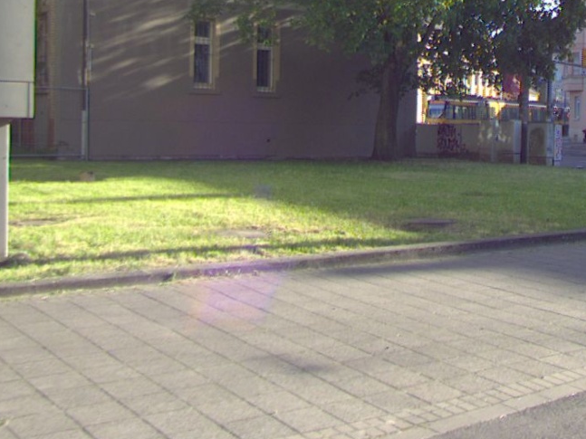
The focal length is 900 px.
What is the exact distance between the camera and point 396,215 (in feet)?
40.9

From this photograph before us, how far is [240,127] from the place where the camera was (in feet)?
95.2

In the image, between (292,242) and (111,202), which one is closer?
(292,242)

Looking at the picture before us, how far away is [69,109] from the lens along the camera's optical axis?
25.8 meters

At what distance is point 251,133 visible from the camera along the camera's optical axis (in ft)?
95.9

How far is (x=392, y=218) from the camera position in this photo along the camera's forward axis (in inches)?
483

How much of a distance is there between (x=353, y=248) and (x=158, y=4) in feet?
63.0

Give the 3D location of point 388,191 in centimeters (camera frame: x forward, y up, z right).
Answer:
(1615, 48, 173)

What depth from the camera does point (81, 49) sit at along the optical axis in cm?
2584

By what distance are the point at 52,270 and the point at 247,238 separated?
261 cm

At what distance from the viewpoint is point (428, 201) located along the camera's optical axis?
1474 centimetres

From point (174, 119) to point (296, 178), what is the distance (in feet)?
34.4

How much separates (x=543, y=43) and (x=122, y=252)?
19909mm

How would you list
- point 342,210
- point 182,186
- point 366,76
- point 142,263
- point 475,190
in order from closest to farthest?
point 142,263
point 342,210
point 182,186
point 475,190
point 366,76

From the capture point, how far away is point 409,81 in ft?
95.1

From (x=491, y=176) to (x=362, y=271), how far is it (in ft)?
38.6

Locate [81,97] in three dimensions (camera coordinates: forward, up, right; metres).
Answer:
(25.97, 3.37, -5.92)

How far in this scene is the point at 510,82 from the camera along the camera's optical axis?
84.7 ft

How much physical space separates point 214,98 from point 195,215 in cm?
1685

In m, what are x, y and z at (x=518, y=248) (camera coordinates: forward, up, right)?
(10.32, -0.33, 2.63)

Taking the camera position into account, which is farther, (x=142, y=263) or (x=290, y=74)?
(x=290, y=74)

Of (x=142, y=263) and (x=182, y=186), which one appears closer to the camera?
(x=142, y=263)

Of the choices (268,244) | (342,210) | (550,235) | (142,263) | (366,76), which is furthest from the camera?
(366,76)
